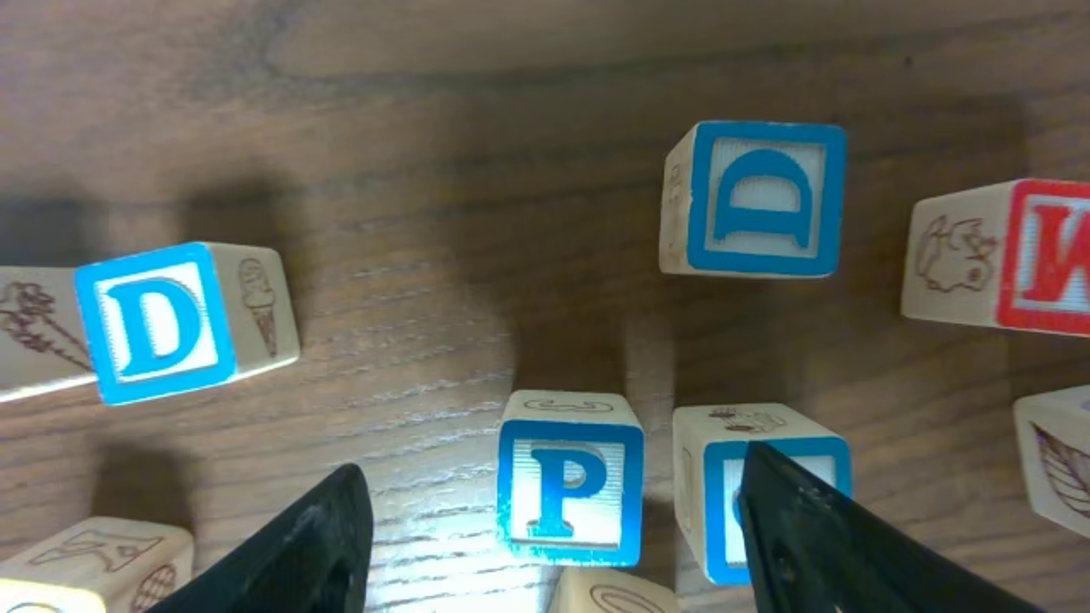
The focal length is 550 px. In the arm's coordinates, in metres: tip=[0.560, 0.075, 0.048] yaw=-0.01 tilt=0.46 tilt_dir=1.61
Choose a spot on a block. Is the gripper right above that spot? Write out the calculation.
Block: pixel (569, 482)
Going straight down, the gripper lands at: (541, 477)
Gap right in the picture ≈ 0.006 m
Gap up in the picture ≈ -0.001 m
Picture right, in the arm's axes = (cos(yaw), sin(yaw)) = (cos(-0.01), sin(-0.01)) = (1.000, -0.010)
Picture up, in the arm's axes = (-sin(yaw), cos(yaw)) = (0.010, 1.000)
Move = gap right × picture right + gap up × picture up = 0.006 × (1.000, -0.010) + (-0.001) × (0.010, 1.000) = (0.006, -0.001) m
Target = tip + move = (0.560, 0.075) + (0.006, -0.001) = (0.566, 0.074) m
Length of the move = √(0.006² + (-0.001)²) = 0.006 m
Lined up (within 0.02 m)? 0.006 < 0.02, so yes
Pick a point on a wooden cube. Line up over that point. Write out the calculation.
Wooden cube: pixel (111, 564)
Going straight down, the gripper lands at: (541, 477)
Gap right in the picture ≈ -0.100 m
Gap up in the picture ≈ -0.025 m
Picture right, in the arm's axes = (cos(yaw), sin(yaw)) = (cos(-0.01), sin(-0.01)) = (1.000, -0.010)
Picture up, in the arm's axes = (-sin(yaw), cos(yaw)) = (0.010, 1.000)
Move = gap right × picture right + gap up × picture up = -0.100 × (1.000, -0.010) + (-0.025) × (0.010, 1.000) = (-0.100, -0.024) m
Target = tip + move = (0.560, 0.075) + (-0.100, -0.024) = (0.460, 0.051) m
Length of the move = √((-0.100)² + (-0.024)²) = 0.103 m
Lined up before moving (within 0.02 m)? 0.103 ≥ 0.02, so no
